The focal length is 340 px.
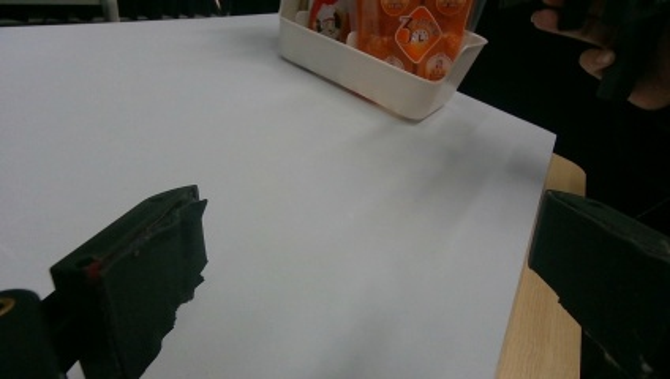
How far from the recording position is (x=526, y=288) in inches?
9.19

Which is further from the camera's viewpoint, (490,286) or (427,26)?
(427,26)

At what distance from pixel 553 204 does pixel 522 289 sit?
184mm

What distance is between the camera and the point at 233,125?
297mm

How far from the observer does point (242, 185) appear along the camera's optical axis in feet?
0.789

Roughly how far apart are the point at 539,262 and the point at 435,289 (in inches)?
5.44

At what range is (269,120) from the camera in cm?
31.9

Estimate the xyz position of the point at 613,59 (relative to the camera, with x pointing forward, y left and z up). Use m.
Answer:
(0.278, -0.227, 0.107)

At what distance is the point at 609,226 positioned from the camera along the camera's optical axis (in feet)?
0.216

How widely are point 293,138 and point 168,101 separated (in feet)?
0.373

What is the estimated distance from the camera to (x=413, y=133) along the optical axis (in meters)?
0.376

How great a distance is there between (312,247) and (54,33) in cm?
35.7

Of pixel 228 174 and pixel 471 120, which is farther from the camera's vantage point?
pixel 471 120

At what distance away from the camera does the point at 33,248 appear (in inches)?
6.56

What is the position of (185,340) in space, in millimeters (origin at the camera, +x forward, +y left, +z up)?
(152, 67, -67)

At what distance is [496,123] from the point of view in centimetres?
46.8

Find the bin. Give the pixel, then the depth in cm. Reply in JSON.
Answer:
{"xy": [380, 75], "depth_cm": 37.4}

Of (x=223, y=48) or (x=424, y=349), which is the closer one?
(x=424, y=349)
